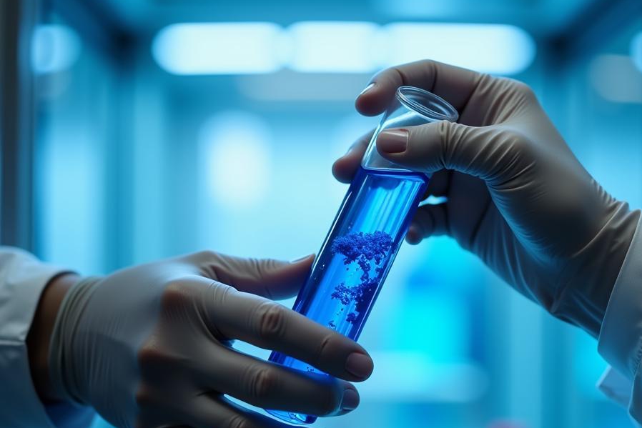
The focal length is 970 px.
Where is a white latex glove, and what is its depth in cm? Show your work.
Position in the image: (196, 364)
Endpoints: (56, 319), (354, 407)
Size in pixels = √((354 - 56)² + (407 - 319)²) = 311 px
Real size ≈ 16.8 cm
Depth = focal length × real size / size in pixels = 970 × 16.8 / 311 = 52.4 cm
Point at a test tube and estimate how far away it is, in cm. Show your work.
Position in the image: (365, 233)
Endpoints: (286, 420), (427, 92)
Size in pixels = √((427 - 286)² + (420 - 92)²) = 357 px
Real size ≈ 19.6 cm
Depth = focal length × real size / size in pixels = 970 × 19.6 / 357 = 53.3 cm
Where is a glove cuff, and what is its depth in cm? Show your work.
Position in the image: (597, 271)
Endpoints: (572, 323), (629, 207)
Size in pixels = √((629 - 572)² + (323 - 207)²) = 129 px
Real size ≈ 7.4 cm
Depth = focal length × real size / size in pixels = 970 × 7.4 / 129 = 55.6 cm
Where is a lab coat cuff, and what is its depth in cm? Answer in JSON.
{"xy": [640, 291], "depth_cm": 53.7}
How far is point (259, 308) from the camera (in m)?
0.512
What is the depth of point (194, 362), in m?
0.522
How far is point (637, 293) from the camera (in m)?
0.537
